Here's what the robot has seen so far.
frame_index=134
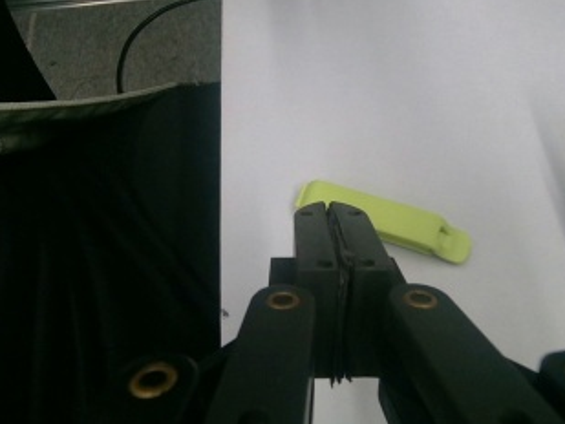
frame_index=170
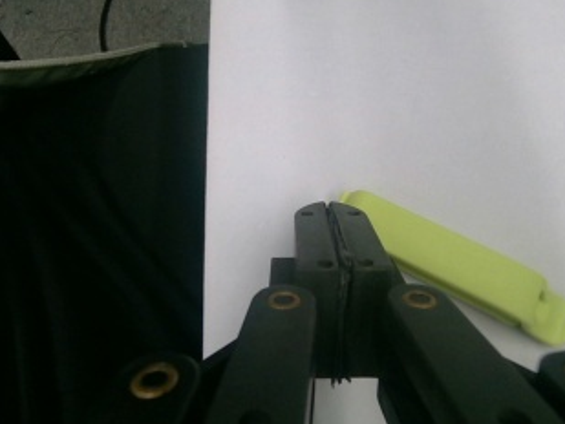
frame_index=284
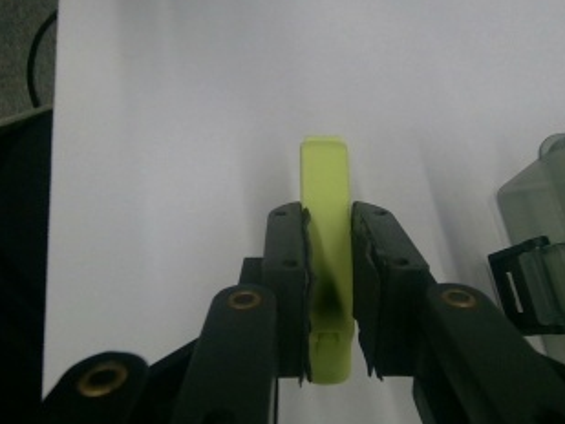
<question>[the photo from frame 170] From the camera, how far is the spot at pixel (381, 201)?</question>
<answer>around 100 mm</answer>
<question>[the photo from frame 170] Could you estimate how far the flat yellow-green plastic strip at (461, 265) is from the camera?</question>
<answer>around 98 mm</answer>
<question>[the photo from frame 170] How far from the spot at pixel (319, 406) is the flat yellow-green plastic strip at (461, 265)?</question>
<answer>around 48 mm</answer>
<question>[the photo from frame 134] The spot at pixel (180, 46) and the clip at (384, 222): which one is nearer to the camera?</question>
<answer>the clip at (384, 222)</answer>
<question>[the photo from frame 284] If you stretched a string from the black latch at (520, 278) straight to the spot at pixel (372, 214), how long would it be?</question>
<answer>around 60 mm</answer>
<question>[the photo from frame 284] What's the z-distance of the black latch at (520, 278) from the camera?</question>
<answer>around 117 mm</answer>
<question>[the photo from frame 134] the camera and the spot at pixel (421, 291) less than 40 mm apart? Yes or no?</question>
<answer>no</answer>
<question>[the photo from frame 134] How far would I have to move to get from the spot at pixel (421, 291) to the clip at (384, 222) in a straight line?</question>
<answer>around 77 mm</answer>
